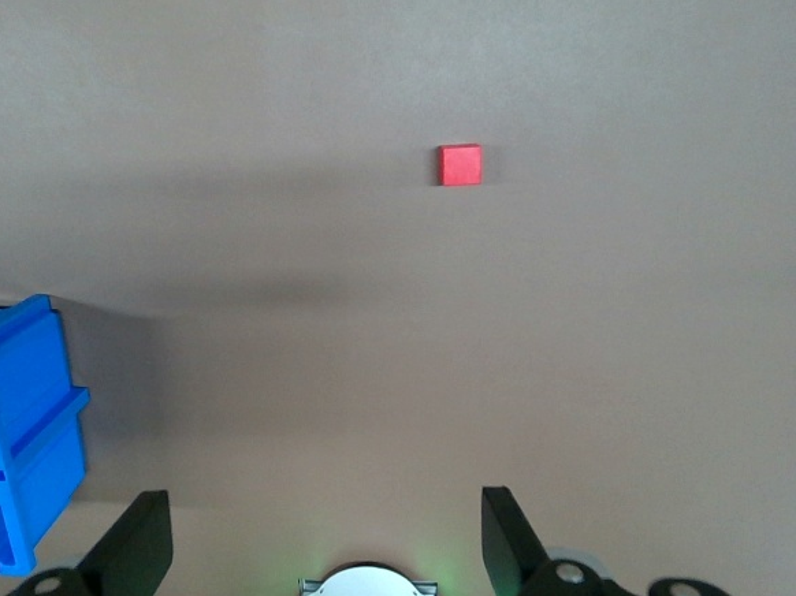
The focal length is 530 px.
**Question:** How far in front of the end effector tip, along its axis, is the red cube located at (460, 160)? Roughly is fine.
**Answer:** Something like 34 centimeters.

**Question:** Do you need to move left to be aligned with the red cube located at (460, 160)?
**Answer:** no

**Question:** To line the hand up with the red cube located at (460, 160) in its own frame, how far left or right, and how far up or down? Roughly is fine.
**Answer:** Go 10 centimeters right and 15 centimeters up.

